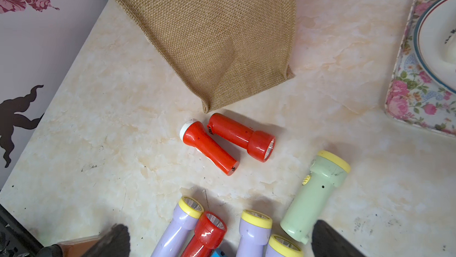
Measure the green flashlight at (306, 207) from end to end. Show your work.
Real span ≈ 12.1 cm
Endpoints: (290, 236), (337, 156)
Span in the image = √((337 − 290)² + (236 − 156)²) = 93 px
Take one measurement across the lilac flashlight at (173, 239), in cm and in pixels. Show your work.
Real span ≈ 3.6 cm
Endpoints: (163, 233), (182, 244)
Span in the image = √((182 − 163)² + (244 − 233)²) = 22 px
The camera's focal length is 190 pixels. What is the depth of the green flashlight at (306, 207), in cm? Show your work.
Distance from the camera = focal length × real span / span in the image = 190 × 12.1 / 93 = 24.7 cm
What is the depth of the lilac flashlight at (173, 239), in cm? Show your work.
Distance from the camera = focal length × real span / span in the image = 190 × 3.6 / 22 = 31.1 cm
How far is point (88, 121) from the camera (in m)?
0.501
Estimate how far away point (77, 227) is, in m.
0.406
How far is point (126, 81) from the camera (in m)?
0.504
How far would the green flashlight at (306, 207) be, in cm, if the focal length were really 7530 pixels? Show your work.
Distance from the camera = focal length × real span / span in the image = 7530 × 12.1 / 93 = 979.7 cm
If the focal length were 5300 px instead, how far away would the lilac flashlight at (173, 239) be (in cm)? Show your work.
Distance from the camera = focal length × real span / span in the image = 5300 × 3.6 / 22 = 867.3 cm
